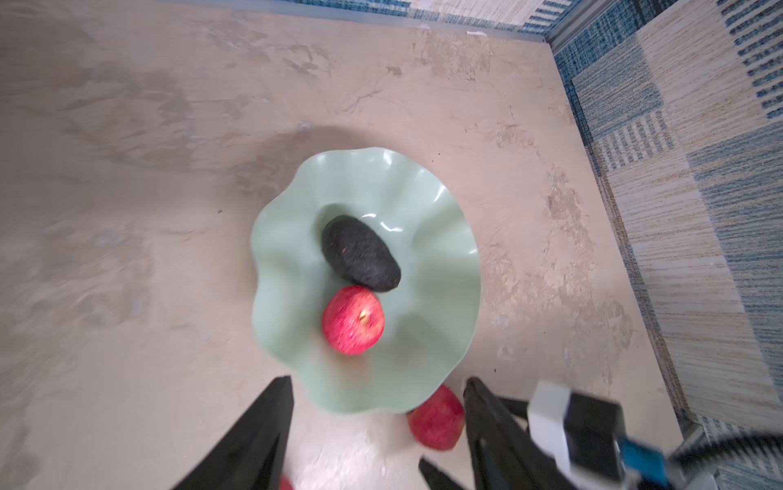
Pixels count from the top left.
Would a photo of the fruit bowl at pixel <371, 184> taken from the same distance as one of the red apple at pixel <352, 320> show it larger? -> yes
For a product photo, which of the red apple or the fruit bowl at pixel <371, 184> would fit in the smaller light tent? -> the red apple
